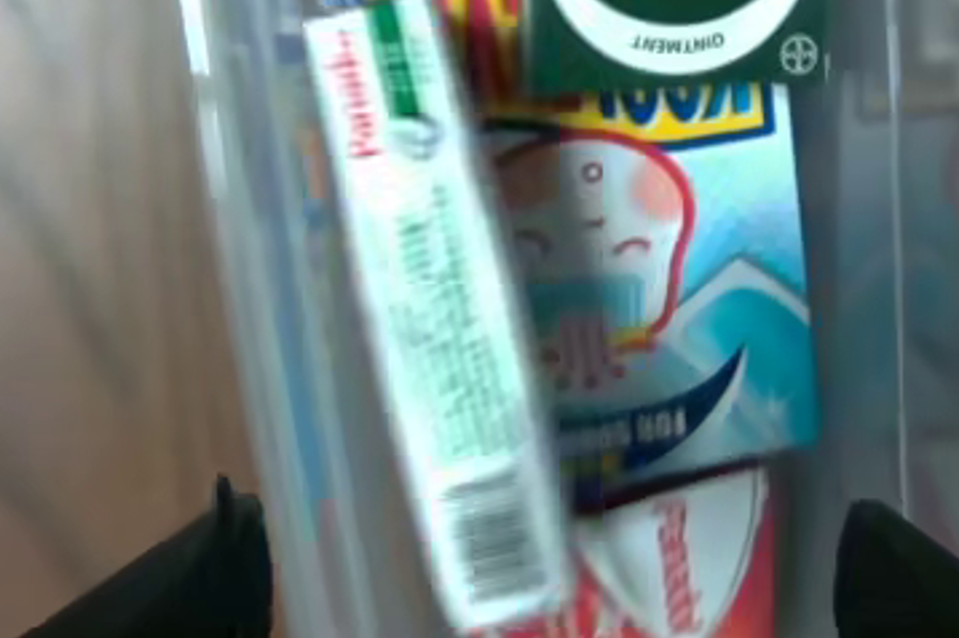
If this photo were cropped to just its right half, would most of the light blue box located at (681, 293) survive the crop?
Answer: Yes.
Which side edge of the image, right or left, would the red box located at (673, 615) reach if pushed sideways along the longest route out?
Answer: Left.
